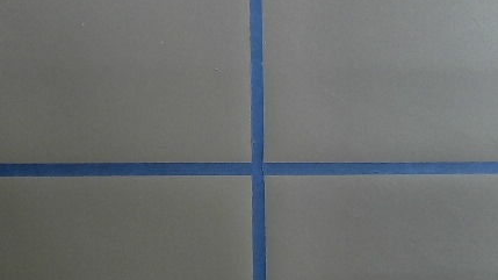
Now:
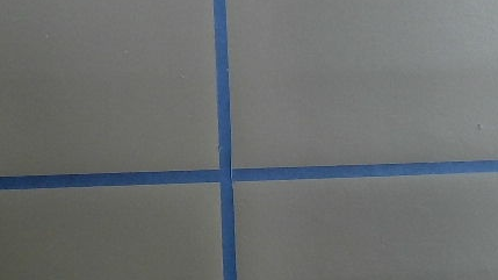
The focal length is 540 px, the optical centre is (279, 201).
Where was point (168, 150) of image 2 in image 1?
[201, 142]
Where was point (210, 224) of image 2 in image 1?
[241, 217]
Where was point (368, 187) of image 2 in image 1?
[399, 185]
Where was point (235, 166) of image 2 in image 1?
[267, 160]
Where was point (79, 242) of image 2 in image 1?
[110, 231]
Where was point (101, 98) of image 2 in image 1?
[135, 88]
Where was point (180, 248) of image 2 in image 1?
[210, 240]
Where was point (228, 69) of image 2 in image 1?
[262, 62]
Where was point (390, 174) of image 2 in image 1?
[421, 173]
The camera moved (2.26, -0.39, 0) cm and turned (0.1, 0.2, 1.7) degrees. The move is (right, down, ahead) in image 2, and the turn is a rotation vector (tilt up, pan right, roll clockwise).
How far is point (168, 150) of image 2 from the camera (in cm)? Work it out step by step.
Same point in image 1: (201, 142)
Lens distortion: small
Corrected for the turn = (201, 142) rotated by (-0.1, -0.2, -1.7) degrees = (197, 145)
Parallax in x = 197 - 168 = 29 px
Pixels from centre = 197 - 279 = -82 px
Depth = (focal length × move right - pixels from centre × move ahead) / parallax = (540 × 2.26 - (-82) × 0) / 29 = (1220.4 - 0) / 29 = 1220.4 / 29 = 42.1 cm
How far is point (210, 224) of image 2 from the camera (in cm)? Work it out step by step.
Same point in image 1: (241, 217)
Lens distortion: small
Corrected for the turn = (241, 217) rotated by (-0.1, -0.2, -1.7) degrees = (240, 219)
Parallax in x = 240 - 210 = 30 px
Pixels from centre = 240 - 279 = -39 px
Depth = (focal length × move right - pixels from centre × move ahead) / parallax = (540 × 2.26 - (-39) × 0) / 30 = (1220.4 - 0) / 30 = 1220.4 / 30 = 40.7 cm
